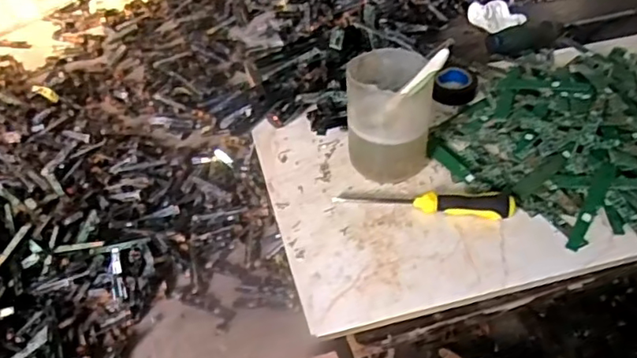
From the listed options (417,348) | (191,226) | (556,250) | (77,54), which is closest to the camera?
(556,250)

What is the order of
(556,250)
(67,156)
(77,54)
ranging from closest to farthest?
1. (556,250)
2. (67,156)
3. (77,54)

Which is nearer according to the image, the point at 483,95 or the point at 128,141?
the point at 483,95

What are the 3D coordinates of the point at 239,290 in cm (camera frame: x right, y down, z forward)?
(-13.1, 18.4, 97.7)

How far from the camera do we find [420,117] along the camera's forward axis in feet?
1.690

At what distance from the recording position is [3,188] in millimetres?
1095

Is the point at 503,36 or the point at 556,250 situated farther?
the point at 503,36

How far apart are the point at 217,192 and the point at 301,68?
475 millimetres

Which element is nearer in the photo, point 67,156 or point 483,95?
point 483,95

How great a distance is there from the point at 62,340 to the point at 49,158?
40.9 centimetres

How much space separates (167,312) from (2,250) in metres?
0.281

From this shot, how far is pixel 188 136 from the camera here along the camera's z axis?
122.7cm

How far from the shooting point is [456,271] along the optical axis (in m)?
0.482

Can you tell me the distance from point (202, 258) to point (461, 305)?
24.91 inches

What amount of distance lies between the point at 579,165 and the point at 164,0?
1294mm

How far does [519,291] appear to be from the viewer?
475 millimetres

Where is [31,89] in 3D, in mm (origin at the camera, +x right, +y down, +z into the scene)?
(-622, -194, 1280)

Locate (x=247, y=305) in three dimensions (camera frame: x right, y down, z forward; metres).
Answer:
(-0.115, 0.205, 0.957)

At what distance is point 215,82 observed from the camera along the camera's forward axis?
131.5cm

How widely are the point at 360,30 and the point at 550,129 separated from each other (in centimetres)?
25.6

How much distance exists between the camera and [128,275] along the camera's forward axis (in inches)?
37.58

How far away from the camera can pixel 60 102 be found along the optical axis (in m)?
1.283

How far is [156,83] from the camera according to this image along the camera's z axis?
134.3 cm
